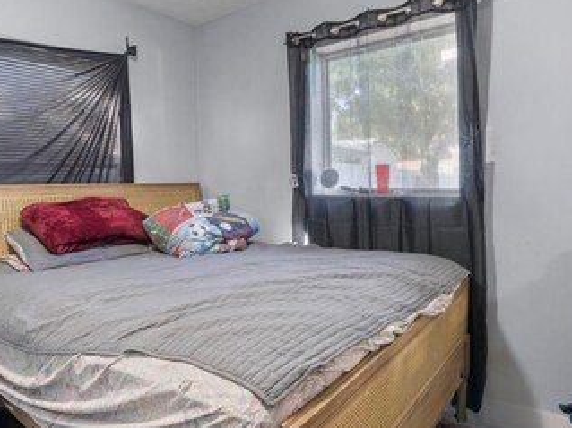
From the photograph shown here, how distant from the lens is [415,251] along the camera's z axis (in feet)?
7.16

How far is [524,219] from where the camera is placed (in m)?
1.92

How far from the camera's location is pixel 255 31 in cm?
288

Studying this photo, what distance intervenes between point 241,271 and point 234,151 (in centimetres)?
151

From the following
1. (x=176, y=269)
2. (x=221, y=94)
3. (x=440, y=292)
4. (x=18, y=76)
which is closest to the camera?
(x=440, y=292)

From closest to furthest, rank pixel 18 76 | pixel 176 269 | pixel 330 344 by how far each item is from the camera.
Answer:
1. pixel 330 344
2. pixel 176 269
3. pixel 18 76

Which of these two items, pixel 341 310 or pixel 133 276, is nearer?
pixel 341 310

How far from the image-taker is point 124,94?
2.82 m

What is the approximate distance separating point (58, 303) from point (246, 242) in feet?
4.01

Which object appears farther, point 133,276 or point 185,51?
point 185,51

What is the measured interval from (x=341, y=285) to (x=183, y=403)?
0.72 m

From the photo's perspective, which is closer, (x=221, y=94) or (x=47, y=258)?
(x=47, y=258)

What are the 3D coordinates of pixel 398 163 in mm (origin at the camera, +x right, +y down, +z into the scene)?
(616, -279, 2204)

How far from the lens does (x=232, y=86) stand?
121 inches

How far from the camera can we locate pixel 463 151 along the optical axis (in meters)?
1.96

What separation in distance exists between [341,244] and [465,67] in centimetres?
117

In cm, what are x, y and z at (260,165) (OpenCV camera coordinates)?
(-17, -36, 297)

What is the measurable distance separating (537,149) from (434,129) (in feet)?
1.54

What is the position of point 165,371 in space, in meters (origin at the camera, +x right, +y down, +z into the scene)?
(-0.26, 0.34, 0.97)

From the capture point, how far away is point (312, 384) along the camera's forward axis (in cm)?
94

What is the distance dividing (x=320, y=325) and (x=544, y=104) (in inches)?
59.9

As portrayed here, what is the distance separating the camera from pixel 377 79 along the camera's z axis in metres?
2.22

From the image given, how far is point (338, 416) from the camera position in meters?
0.98
